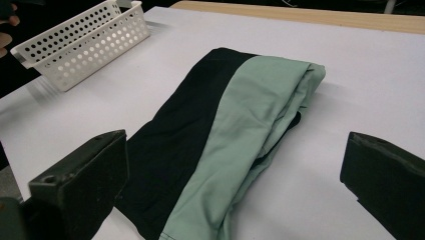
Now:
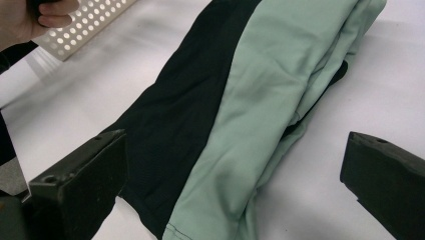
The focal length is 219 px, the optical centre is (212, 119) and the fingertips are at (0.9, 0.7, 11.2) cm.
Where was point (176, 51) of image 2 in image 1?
[173, 94]
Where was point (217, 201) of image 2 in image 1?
[202, 213]
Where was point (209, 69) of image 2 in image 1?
[200, 112]
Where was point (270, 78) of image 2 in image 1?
[244, 122]
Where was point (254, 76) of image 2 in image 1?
[233, 120]
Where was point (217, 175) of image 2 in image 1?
[203, 193]
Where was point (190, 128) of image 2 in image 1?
[183, 157]
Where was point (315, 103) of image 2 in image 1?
[277, 142]
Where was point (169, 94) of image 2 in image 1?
[167, 129]
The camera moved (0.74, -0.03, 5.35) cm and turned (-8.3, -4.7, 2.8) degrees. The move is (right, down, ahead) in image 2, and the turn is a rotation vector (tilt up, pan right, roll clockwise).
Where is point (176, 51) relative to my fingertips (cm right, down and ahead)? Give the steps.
Same point in image 1: (173, 94)
Lens distortion: small
Without the rotation = (173, 94) rotated by (8.3, 4.7, -2.8) degrees = (189, 63)
Parallax in x = 189 − 176 = 13 px
Pixels from centre = 189 − 212 = -23 px
Depth = (focal length × move right − pixels from centre × move ahead) / parallax = (219 × 0.74 − (-23) × 5.35) / 13 = (162.06 − (-123.05)) / 13 = 285.11 / 13 = 21.9 cm
Right of the camera = (x − centre x) × depth / focal length = (176 − 212) × 21.9 / 219 = -3.6 cm
Down from the camera = (y − centre y) × depth / focal length = (51 − 119) × 21.9 / 219 = -6.8 cm
Offset = (right, down, depth) − fingertips = (-3.6, -6.8, 21.9) − (0.9, 0.7, 11.2) = (-4.5, -7.5, 10.7) cm
Would closing now pinch that exact spot? no
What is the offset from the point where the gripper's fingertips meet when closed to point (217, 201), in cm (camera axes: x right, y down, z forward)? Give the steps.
Same point in image 1: (202, 213)
Lens distortion: small
Without the rotation = (202, 213) rotated by (8.3, 4.7, -2.8) degrees = (224, 177)
Parallax in y = 177 − 201 = -24 px
Pixels from centre = 177 − 119 = 58 px
Depth = (focal length × move down − pixels from centre × move ahead) / parallax = (219 × (-0.03) − 58 × 5.35) / (-24) = (-6.57 − 310.3) / (-24) = -316.87 / (-24) = 13.2 cm
Right of the camera = (x − centre x) × depth / focal length = (217 − 212) × 13.2 / 219 = 0.3 cm
Down from the camera = (y − centre y) × depth / focal length = (201 − 119) × 13.2 / 219 = 4.9 cm
Offset = (right, down, depth) − fingertips = (0.3, 4.9, 13.2) − (0.9, 0.7, 11.2) = (-0.6, 4.2, 2.0) cm
Would closing now pinch that exact spot? no
